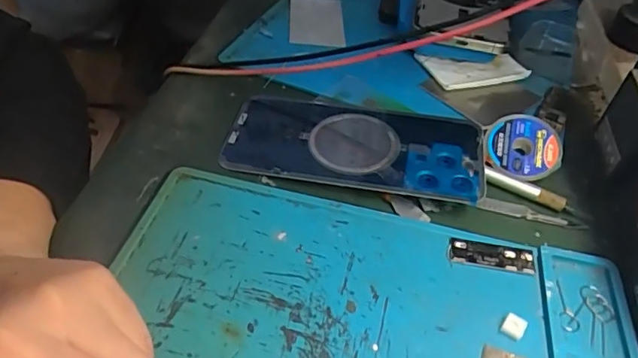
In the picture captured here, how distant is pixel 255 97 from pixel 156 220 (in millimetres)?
133

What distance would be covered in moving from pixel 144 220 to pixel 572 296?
8.79 inches

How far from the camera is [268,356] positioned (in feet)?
0.74

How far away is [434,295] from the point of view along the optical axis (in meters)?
0.26

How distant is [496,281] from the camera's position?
0.26m

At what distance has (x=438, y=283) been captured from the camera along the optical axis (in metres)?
0.26

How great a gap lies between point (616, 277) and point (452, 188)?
0.09 metres

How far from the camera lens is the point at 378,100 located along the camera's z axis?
14.08 inches

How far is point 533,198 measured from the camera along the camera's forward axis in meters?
0.31

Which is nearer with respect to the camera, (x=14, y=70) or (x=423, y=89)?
(x=14, y=70)

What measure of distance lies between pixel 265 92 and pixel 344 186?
107 millimetres

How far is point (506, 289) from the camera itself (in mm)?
260

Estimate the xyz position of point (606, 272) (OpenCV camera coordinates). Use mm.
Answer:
(150, 49, 271)

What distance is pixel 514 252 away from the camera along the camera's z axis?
277mm

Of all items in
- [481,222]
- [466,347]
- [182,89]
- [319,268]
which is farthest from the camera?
[182,89]

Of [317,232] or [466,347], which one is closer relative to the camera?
[466,347]

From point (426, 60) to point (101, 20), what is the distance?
1.18 m

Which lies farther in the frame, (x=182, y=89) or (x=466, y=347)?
(x=182, y=89)

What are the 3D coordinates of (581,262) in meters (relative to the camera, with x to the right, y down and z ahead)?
(0.139, 0.044, 0.276)

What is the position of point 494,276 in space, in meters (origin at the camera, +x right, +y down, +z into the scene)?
(0.090, 0.050, 0.267)

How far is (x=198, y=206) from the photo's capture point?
28.6 centimetres

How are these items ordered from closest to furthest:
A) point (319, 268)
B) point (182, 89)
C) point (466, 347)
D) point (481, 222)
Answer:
point (466, 347)
point (319, 268)
point (481, 222)
point (182, 89)

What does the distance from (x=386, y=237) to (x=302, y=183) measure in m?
0.06
